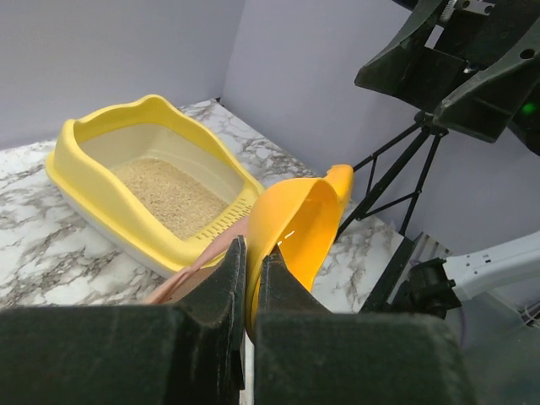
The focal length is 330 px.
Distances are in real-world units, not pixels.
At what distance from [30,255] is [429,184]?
2.767 feet

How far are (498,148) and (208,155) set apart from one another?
0.625 meters

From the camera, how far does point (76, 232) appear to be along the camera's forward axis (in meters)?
0.560

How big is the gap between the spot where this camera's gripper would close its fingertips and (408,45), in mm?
239

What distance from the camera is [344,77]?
2.730 feet

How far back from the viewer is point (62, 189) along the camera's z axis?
1.683ft

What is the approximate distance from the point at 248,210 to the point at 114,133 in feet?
1.032

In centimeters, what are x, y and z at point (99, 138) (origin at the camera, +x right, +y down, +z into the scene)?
(-33.1, -13.0, 62.7)

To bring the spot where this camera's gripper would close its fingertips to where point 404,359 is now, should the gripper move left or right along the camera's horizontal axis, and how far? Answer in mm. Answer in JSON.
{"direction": "right", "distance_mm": 19}

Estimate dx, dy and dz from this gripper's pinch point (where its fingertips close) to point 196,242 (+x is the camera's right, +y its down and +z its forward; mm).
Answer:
(-112, 37, 365)

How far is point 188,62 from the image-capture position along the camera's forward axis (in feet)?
2.904

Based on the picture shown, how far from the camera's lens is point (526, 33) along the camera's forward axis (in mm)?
235

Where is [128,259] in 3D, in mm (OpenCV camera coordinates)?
(-243, 89, 556)

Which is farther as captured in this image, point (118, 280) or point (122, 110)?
point (122, 110)

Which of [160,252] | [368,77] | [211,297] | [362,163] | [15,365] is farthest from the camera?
[362,163]

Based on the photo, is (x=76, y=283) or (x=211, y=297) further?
(x=76, y=283)

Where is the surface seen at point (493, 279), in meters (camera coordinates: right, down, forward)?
(0.351, 0.116, 0.519)

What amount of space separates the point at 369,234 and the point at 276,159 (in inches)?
12.72

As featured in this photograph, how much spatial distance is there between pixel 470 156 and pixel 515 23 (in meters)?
0.559

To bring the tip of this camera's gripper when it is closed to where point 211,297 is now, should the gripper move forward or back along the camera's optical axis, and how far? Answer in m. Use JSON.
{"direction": "back", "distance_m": 0.065}

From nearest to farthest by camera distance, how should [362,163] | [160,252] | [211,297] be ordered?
[211,297]
[160,252]
[362,163]

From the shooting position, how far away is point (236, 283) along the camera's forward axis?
0.095 metres

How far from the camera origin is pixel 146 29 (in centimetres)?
72.5

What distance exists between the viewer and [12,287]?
1.526ft

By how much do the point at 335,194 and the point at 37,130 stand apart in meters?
0.719

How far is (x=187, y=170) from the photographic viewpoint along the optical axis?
0.742m

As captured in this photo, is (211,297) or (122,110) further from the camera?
(122,110)
